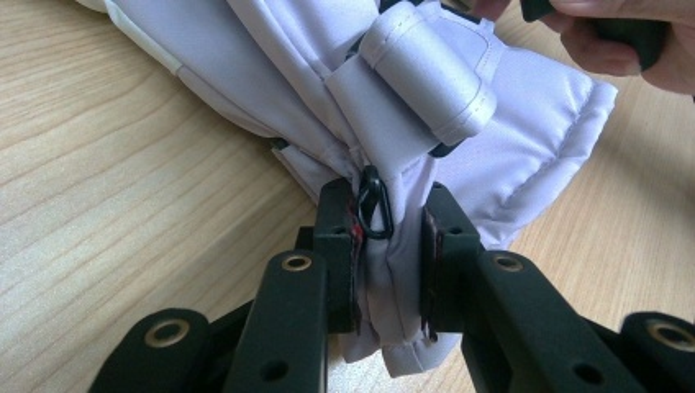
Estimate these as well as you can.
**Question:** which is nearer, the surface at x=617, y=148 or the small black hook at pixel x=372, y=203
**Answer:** the small black hook at pixel x=372, y=203

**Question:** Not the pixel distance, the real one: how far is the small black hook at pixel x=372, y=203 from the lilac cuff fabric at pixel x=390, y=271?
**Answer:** about 17 mm

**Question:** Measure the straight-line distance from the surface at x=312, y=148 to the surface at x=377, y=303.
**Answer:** about 44 mm

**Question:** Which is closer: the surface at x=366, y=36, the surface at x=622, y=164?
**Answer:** the surface at x=366, y=36

